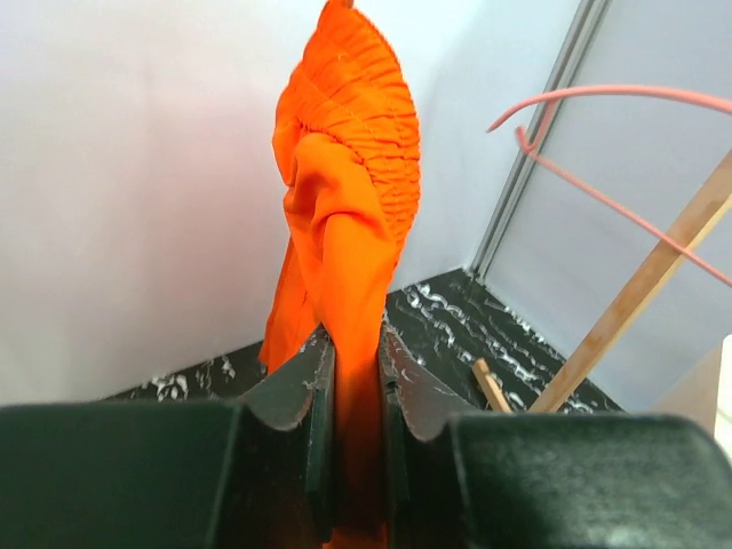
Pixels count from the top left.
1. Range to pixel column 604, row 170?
approximately 69.5cm
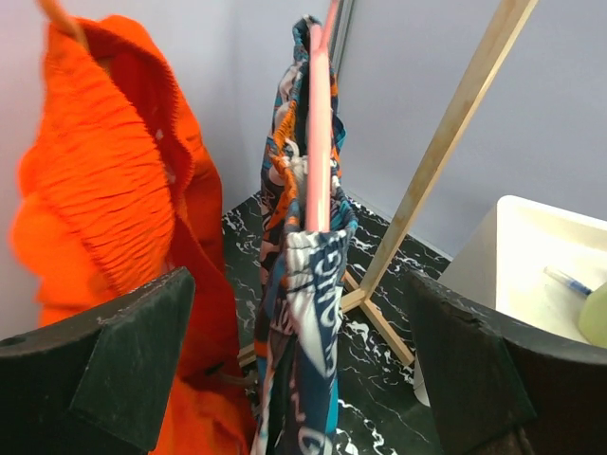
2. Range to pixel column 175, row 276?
approximately 13.3cm
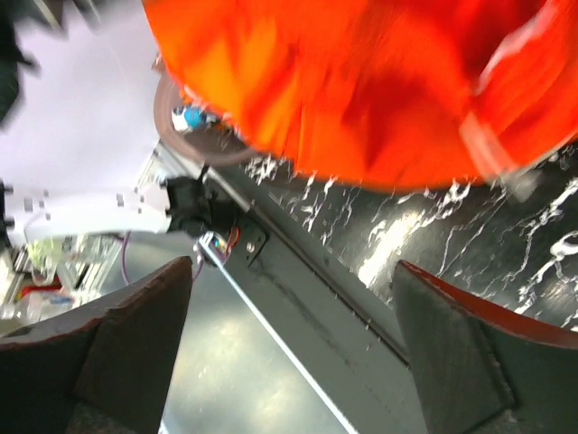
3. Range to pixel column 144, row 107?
approximately 75.2cm
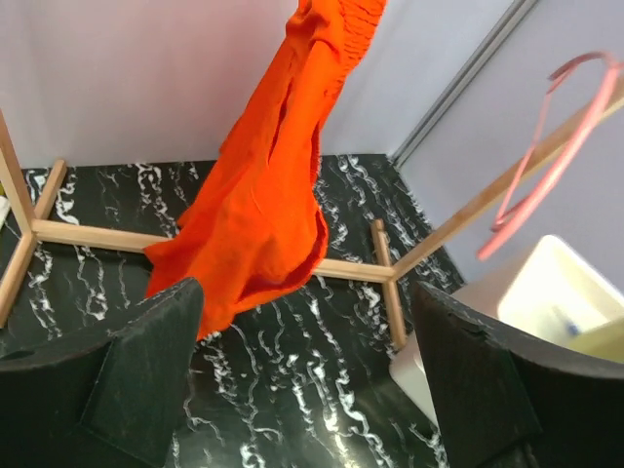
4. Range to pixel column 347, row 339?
approximately 65.3cm
